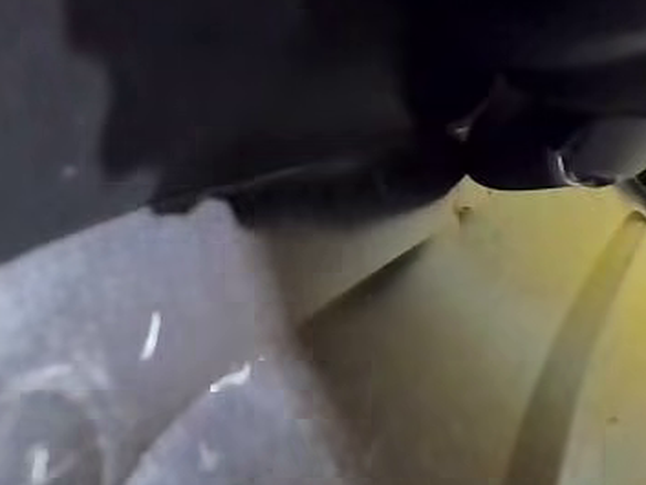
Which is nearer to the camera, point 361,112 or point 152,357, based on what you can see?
point 152,357

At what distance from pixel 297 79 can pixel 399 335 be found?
0.148 ft

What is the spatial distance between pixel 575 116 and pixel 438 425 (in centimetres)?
5.1

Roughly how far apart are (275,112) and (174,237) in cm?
2.3

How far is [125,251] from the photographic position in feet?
0.23

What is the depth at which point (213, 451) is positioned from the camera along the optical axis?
70 millimetres

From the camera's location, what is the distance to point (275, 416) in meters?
0.08

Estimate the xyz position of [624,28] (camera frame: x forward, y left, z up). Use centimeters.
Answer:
(6.9, -3.4, 2.4)

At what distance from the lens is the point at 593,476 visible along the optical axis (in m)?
0.10

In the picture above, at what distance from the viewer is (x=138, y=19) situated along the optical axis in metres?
0.07

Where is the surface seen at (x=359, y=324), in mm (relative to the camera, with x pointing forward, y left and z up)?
(93, -6, -13)

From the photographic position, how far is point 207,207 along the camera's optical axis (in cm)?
8.0

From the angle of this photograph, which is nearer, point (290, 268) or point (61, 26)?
point (61, 26)

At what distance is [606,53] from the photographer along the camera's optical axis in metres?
0.07

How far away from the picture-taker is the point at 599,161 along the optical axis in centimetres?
9.4

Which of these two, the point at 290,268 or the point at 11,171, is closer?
the point at 11,171

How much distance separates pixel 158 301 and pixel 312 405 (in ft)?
0.09

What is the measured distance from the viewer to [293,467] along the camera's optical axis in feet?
0.24

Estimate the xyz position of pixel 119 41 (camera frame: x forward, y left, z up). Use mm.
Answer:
(66, 24, 24)

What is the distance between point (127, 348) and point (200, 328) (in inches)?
0.43

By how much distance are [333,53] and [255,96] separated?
1.3cm
